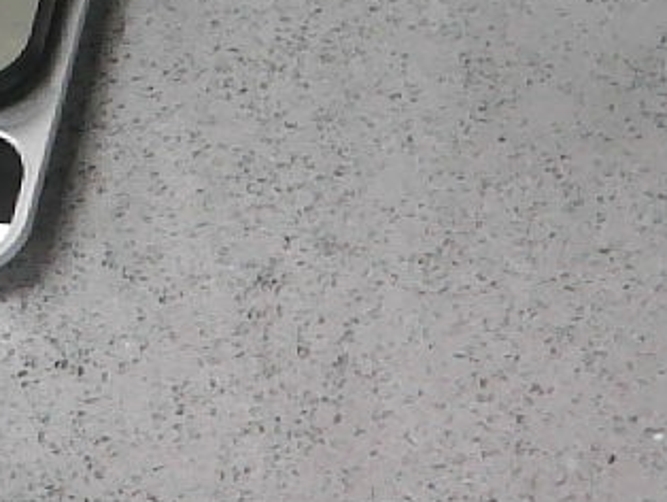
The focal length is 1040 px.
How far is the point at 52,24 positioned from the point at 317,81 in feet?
0.291

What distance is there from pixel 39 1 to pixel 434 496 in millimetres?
197

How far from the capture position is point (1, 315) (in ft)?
1.042

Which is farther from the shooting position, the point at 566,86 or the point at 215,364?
the point at 566,86

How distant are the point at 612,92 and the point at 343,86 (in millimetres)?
94

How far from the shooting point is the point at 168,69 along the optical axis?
37.1 cm

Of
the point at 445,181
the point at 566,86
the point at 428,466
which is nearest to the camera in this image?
the point at 428,466

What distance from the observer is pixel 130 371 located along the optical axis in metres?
0.307

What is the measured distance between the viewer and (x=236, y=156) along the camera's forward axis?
35.0 centimetres

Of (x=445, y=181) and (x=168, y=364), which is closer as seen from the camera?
(x=168, y=364)

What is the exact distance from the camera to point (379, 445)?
0.293m

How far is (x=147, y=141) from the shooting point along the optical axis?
353mm

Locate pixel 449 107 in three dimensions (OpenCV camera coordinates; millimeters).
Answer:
(40, -49, 361)

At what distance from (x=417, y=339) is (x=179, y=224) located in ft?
0.279

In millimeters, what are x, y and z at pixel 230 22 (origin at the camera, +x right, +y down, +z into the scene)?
(-37, -82, 384)

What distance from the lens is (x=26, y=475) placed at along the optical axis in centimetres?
29.0

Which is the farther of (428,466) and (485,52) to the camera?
(485,52)

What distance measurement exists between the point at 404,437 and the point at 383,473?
1.2cm

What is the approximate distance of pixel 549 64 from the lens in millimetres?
372

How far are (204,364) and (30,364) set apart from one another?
0.050 meters

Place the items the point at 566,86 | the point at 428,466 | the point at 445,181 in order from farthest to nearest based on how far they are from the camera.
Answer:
the point at 566,86 > the point at 445,181 > the point at 428,466

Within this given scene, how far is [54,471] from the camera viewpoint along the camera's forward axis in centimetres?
29.1

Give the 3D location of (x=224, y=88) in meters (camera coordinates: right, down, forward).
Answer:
(-0.038, -0.056, 0.366)
